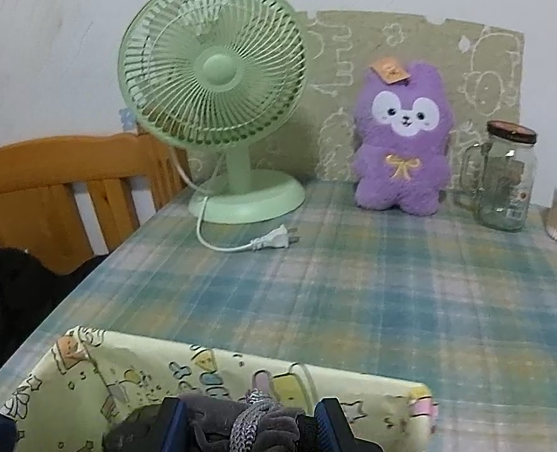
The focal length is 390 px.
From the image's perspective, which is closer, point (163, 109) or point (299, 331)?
point (299, 331)

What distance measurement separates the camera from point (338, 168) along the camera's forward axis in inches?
25.33

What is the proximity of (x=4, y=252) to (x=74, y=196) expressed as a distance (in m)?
0.203

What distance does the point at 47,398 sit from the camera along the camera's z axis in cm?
16.9

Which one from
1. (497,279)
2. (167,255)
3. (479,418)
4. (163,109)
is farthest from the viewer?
(167,255)

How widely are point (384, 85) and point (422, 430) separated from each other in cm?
48.6

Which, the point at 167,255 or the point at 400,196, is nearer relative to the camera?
the point at 167,255

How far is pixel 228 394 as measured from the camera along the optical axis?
179mm

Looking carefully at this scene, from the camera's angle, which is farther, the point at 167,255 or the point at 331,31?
the point at 331,31

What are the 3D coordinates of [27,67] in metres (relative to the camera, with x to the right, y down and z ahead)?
(-0.523, -0.381, 0.675)

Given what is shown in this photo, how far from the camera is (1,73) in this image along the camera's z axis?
0.693m

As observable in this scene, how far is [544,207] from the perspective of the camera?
0.556m

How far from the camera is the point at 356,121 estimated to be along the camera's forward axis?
1.811 ft

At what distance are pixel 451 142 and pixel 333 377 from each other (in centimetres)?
52.1

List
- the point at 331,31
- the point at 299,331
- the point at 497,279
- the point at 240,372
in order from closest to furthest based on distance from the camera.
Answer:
the point at 240,372, the point at 299,331, the point at 497,279, the point at 331,31

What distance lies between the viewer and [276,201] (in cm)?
55.0

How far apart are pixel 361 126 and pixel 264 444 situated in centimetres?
50.7

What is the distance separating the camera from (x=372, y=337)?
0.317 meters

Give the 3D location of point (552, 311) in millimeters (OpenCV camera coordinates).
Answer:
(290, 71, 330)

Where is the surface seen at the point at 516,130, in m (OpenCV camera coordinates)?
(0.308, -0.141, 0.432)

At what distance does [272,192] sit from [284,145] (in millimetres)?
123

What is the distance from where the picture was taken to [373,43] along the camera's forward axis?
53.8 centimetres

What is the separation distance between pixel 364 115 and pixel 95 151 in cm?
50.6
